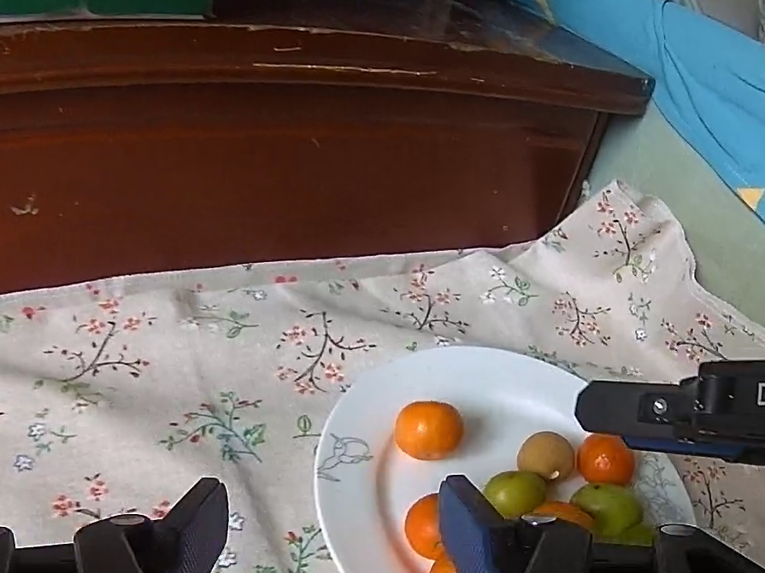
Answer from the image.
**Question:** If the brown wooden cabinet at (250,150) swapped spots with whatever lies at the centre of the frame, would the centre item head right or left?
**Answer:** Left

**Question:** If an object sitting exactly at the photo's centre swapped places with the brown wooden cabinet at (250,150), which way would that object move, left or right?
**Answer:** Left

